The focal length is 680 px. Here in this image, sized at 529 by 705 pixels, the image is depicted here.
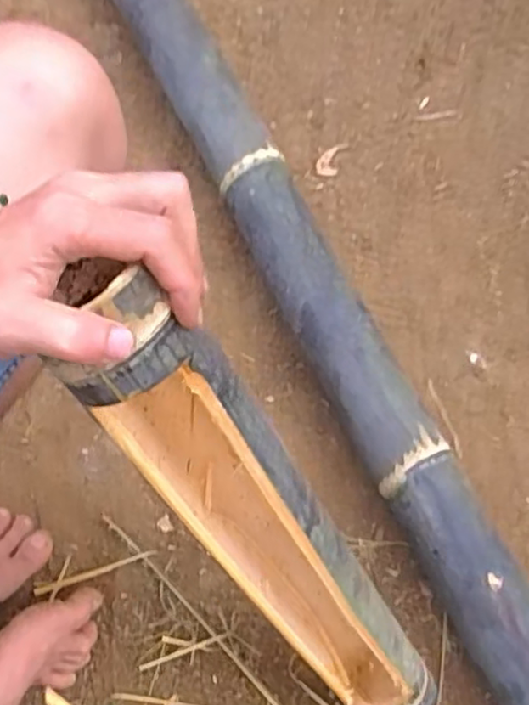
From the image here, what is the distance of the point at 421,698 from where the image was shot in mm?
563

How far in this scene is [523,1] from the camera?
3.558 ft

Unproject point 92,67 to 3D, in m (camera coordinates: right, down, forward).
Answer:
(-0.106, -0.167, 0.443)

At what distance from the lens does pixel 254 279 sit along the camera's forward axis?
83.8 centimetres

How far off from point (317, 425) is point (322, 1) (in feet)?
2.045

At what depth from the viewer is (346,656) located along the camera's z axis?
604 mm

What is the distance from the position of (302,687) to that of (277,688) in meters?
0.025

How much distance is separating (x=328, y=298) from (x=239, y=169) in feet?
0.624

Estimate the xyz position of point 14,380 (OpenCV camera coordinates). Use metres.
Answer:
(-0.178, 0.021, 0.475)

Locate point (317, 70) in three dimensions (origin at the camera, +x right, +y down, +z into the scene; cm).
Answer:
(6.3, -36.0, 100.0)

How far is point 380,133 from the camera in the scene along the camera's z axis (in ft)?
3.125

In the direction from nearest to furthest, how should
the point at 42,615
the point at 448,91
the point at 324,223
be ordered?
the point at 42,615, the point at 324,223, the point at 448,91

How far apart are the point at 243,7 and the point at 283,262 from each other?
45.9 cm

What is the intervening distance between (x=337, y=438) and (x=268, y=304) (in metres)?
0.181

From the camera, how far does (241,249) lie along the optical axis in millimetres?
851

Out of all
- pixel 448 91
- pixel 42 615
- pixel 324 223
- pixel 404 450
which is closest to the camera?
pixel 42 615

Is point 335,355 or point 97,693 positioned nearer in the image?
point 97,693

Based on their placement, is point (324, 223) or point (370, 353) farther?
point (324, 223)

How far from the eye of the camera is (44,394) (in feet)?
2.408

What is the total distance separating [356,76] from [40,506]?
2.303ft

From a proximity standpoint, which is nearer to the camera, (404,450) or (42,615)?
(42,615)

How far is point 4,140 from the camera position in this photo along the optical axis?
1.393 ft

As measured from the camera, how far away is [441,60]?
3.385 feet
